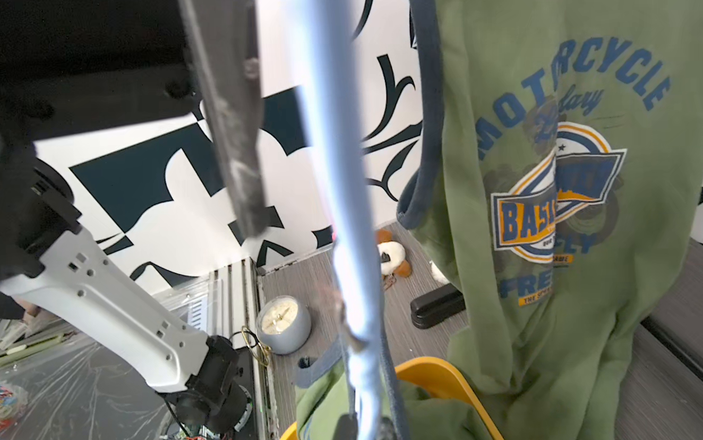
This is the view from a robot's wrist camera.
Question: Between the surface at (391, 51) and the surface at (519, 406), which is further from where the shot was taken?
Answer: The surface at (391, 51).

Question: Between the surface at (442, 17) and the surface at (535, 402), which is further from where the shot was taken?
Answer: The surface at (535, 402).

Question: Between the surface at (414, 14) and the surface at (667, 16), which is further from where the shot was taken?
Answer: The surface at (667, 16).

